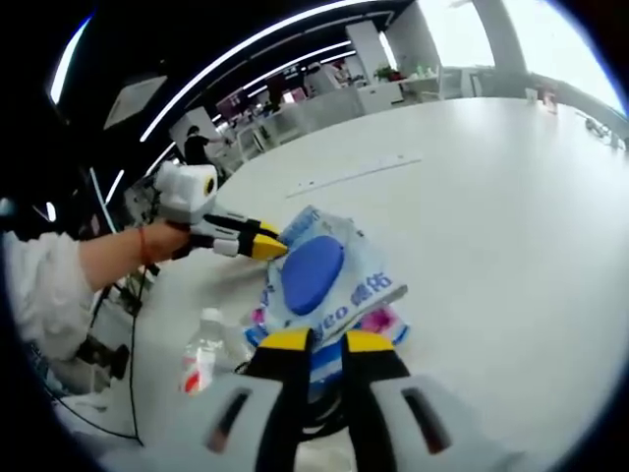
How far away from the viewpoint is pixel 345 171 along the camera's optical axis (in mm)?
418

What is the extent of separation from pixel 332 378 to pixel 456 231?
0.658ft

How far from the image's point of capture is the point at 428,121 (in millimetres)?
500

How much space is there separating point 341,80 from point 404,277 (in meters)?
2.731

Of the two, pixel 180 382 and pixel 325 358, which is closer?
pixel 325 358

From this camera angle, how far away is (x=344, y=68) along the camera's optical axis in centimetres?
394.1

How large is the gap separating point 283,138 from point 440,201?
8.202 ft

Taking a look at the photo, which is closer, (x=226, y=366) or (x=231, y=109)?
(x=226, y=366)

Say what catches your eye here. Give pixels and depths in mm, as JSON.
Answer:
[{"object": "pink-printed packet", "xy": [383, 320], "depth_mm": 154}, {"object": "plastic bottle", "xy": [201, 356], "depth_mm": 150}, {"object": "long white strip", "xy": [354, 173], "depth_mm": 397}]

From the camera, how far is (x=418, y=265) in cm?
19.8

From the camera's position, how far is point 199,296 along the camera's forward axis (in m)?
0.308

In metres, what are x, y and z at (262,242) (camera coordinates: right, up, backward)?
(-0.075, -0.004, -0.248)

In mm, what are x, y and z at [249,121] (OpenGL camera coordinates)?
(-1250, 1983, -2897)

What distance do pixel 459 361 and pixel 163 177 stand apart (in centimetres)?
34.5

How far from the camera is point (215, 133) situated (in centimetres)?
458.7

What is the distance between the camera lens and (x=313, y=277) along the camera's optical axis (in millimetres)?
172

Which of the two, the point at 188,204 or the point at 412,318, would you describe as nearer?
the point at 412,318

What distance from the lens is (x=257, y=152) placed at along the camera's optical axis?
280.3cm
